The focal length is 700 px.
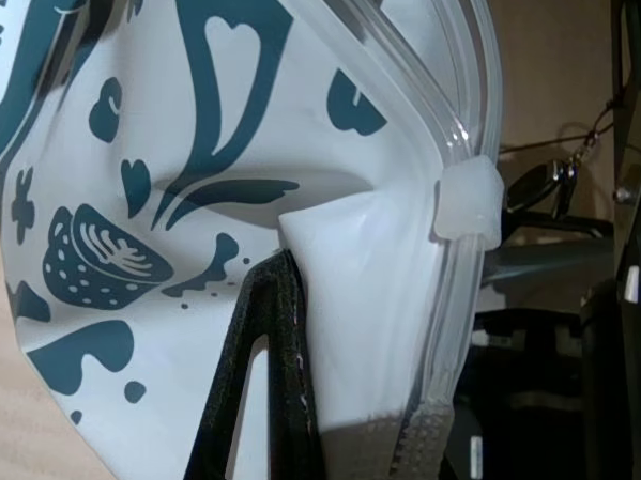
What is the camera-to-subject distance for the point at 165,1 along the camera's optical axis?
0.110m

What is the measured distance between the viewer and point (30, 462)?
17.3cm

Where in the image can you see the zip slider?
[468, 204]

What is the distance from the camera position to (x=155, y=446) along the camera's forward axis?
169 millimetres

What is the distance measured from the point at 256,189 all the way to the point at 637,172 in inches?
14.77

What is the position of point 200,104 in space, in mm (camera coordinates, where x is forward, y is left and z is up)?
(116, 20, 22)

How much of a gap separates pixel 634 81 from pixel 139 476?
401 millimetres

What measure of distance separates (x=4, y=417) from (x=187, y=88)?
0.376 feet

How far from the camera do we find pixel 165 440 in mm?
170

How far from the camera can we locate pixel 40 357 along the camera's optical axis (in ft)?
0.580

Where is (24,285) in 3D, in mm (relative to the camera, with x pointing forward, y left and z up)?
(177, 79, -12)

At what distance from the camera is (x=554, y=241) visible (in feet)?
2.740

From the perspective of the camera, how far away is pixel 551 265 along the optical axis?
0.789 meters

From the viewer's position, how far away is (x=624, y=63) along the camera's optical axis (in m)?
0.482

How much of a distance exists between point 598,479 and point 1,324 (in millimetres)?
400
